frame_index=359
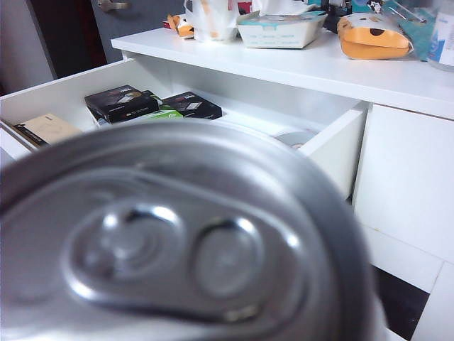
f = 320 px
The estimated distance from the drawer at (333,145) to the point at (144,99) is 401 mm.
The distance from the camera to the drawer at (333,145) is 397 mm.
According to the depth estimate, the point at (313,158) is 372 mm from the camera.
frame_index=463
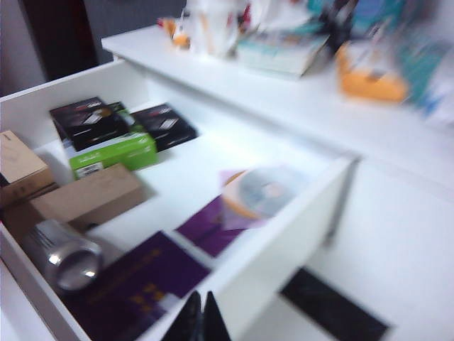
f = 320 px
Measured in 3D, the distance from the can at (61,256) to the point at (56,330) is 105 mm.
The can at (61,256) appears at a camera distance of 356 mm.
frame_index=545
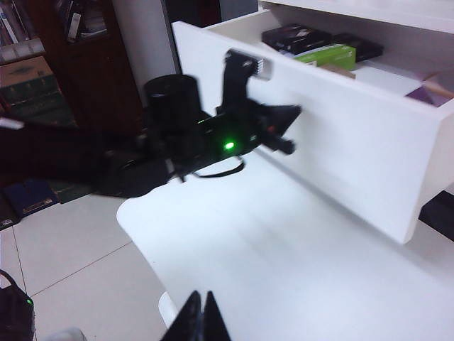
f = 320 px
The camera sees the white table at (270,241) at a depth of 592 mm.
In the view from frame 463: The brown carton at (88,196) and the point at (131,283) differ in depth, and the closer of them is the point at (131,283).
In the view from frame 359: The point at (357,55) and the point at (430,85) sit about 130 mm from each other.
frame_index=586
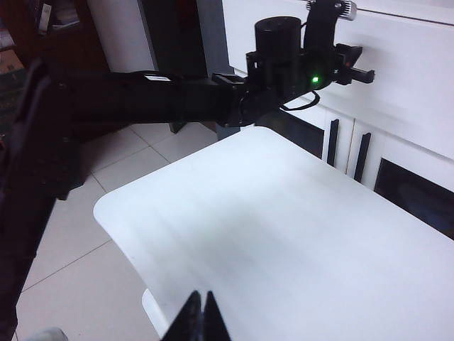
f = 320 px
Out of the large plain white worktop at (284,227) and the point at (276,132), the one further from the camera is the point at (276,132).
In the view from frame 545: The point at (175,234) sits 629 mm from the camera.
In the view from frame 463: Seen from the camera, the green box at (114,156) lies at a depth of 563 mm.
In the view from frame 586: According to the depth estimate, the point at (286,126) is 852 mm from the camera.
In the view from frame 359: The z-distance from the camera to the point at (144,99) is 642 mm.
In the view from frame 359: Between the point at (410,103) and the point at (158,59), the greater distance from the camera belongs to the point at (158,59).
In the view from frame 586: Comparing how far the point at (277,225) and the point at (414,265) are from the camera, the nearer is the point at (414,265).
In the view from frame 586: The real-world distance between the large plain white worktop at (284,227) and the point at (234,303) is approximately 169 mm.
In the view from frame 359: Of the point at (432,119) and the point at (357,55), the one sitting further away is the point at (357,55).
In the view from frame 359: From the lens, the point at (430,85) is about 383 mm away.
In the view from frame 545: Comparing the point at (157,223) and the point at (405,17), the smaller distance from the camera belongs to the point at (405,17).
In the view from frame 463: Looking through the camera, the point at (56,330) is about 267 mm away.
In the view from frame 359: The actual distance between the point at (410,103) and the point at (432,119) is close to 30 mm.
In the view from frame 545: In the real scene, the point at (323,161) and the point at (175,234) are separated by 321 mm, point to point.
